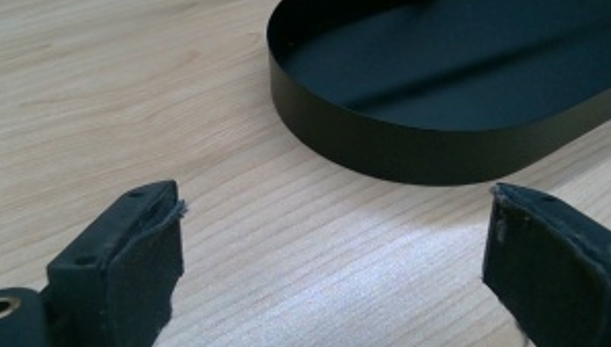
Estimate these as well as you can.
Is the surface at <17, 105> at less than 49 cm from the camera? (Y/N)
Y
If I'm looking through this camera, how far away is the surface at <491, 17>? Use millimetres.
285 mm
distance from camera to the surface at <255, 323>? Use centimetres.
14.6 cm
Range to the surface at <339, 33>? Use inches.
10.6 in
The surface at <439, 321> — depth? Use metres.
0.146 m
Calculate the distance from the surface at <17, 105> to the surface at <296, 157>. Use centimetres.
15.3 cm
